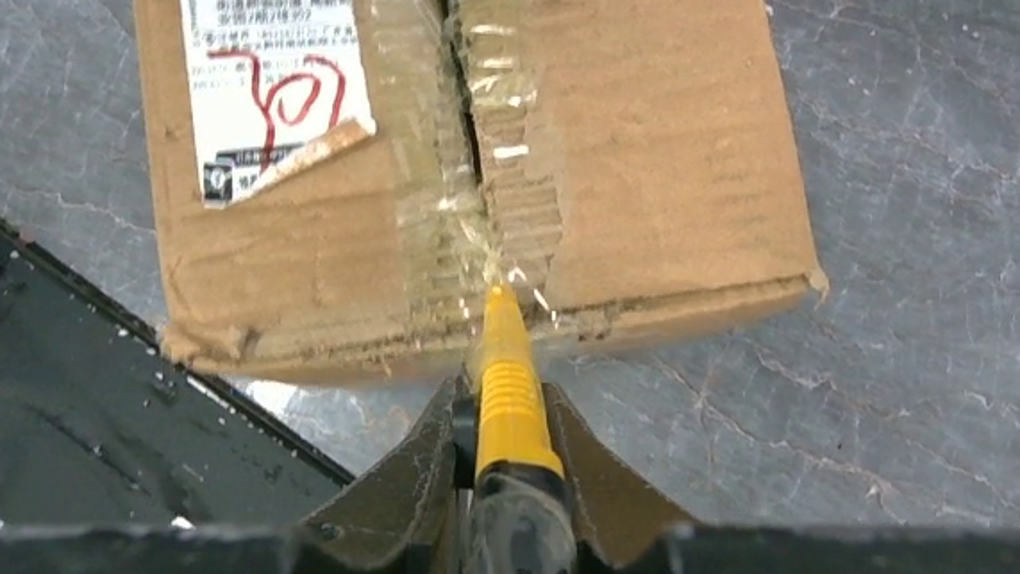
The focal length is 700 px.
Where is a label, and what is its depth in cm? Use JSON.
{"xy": [274, 63], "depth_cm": 20.6}
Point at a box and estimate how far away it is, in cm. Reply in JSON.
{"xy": [635, 185], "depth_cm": 19.9}
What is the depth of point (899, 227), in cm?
39.2
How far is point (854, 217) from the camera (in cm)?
39.2
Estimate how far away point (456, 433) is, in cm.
11.1
